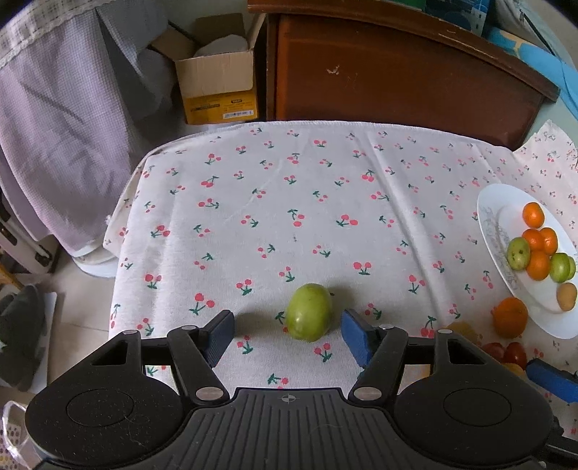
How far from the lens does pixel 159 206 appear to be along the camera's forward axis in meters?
0.215

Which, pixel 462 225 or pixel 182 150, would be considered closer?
pixel 462 225

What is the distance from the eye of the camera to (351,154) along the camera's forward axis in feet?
0.882

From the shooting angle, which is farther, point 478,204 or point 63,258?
point 63,258

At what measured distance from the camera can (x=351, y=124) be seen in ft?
0.983

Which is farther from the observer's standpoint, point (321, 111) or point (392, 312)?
point (321, 111)

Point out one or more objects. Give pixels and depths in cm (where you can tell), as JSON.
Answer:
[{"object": "cardboard box", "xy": [217, 83], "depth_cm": 35.5}, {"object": "draped lilac cloth", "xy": [61, 145]}, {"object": "green fruit", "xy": [309, 312], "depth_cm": 14.8}]

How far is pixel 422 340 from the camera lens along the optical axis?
0.090 m

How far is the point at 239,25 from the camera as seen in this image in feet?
1.535

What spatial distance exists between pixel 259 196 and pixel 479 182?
0.270 meters

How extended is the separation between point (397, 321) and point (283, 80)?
0.271 metres

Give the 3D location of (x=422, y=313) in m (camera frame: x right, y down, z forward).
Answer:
(0.094, 0.045, 0.172)

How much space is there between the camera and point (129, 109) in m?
0.313

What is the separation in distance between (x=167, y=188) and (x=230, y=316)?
0.500 feet

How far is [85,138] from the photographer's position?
295 millimetres

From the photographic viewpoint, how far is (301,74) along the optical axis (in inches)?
10.11

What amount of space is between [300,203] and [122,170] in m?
0.321

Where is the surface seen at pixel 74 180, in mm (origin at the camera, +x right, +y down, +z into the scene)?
(-349, -113, 324)
